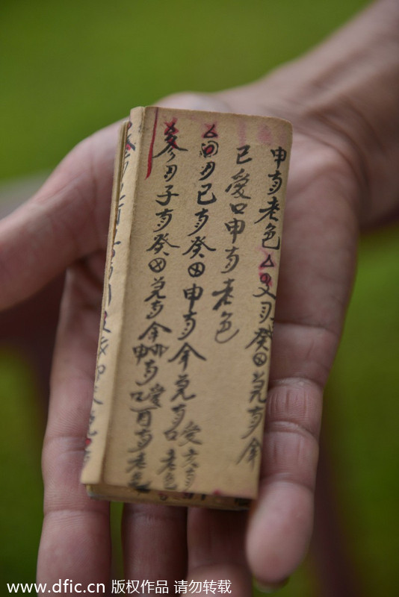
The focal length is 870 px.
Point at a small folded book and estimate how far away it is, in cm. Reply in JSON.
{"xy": [189, 310], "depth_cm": 23.7}
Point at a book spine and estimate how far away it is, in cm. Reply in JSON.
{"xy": [113, 295], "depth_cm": 23.8}
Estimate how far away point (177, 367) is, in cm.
23.3
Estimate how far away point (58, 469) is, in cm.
25.5
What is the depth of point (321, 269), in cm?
27.9
